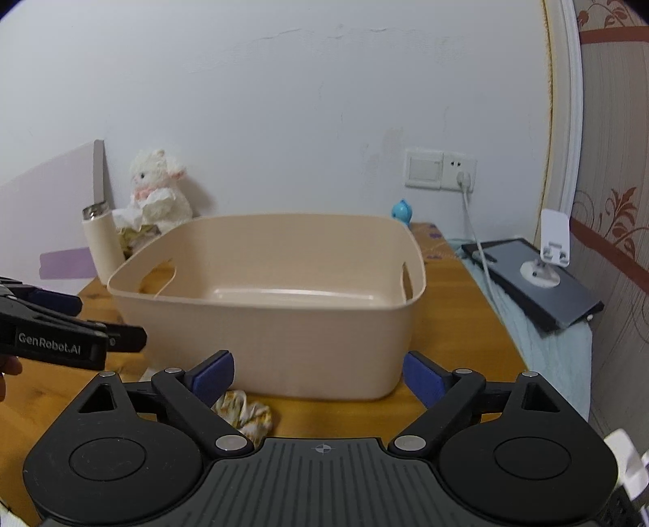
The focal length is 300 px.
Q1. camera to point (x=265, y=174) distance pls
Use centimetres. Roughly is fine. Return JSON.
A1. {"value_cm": 65}

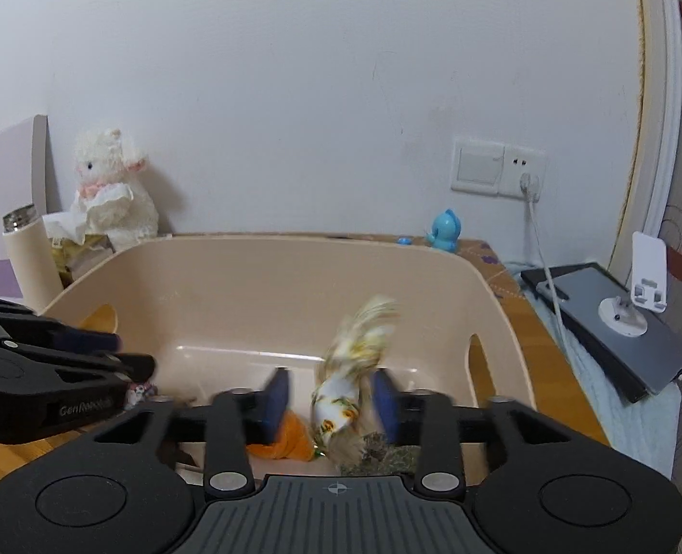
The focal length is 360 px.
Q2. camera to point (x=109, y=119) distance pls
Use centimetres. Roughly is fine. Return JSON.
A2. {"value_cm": 51}

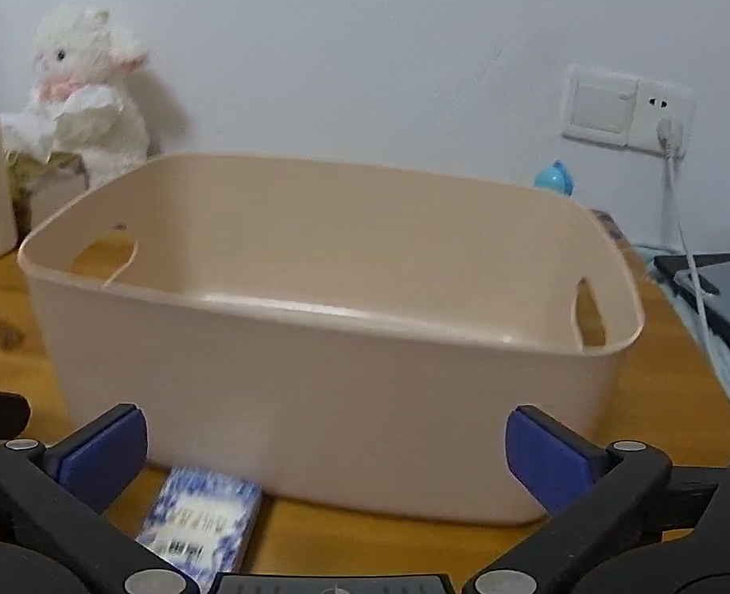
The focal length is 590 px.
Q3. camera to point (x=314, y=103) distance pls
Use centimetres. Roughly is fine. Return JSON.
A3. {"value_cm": 68}

